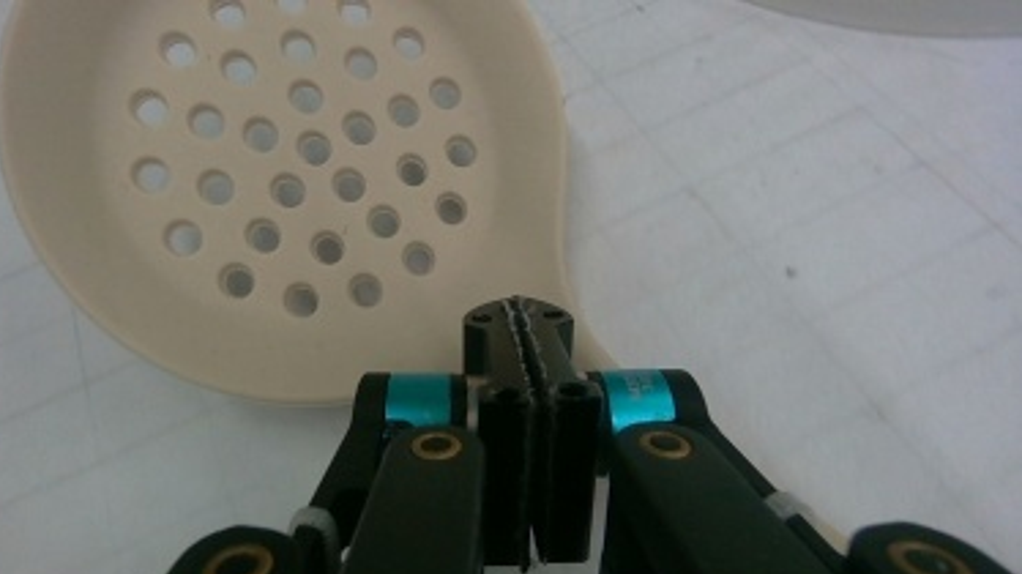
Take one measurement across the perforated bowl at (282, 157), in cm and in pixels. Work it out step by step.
Real size ≈ 9.5 cm
Edge pixels: (15, 200), (561, 200)
Size in the image = 561 − 15 = 546 px
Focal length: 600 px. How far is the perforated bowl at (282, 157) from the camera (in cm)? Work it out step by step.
Distance = focal length × real size / size in the image = 600 × 9.5 / 546 = 10.4 cm
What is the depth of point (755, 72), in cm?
14.7
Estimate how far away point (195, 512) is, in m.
0.115
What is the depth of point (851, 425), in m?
0.107
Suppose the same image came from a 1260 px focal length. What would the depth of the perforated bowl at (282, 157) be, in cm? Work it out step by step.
Distance = focal length × real size / size in the image = 1260 × 9.5 / 546 = 21.9 cm
